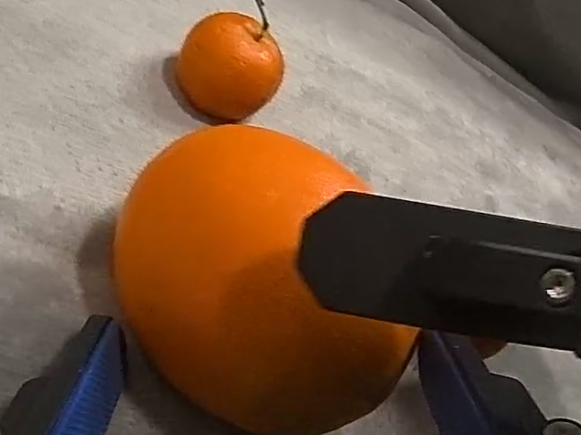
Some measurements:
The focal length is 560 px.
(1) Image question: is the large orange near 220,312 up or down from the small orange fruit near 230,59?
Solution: down
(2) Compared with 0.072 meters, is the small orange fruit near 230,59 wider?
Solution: no
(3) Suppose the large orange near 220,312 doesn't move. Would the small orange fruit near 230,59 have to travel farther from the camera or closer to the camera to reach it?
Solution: closer
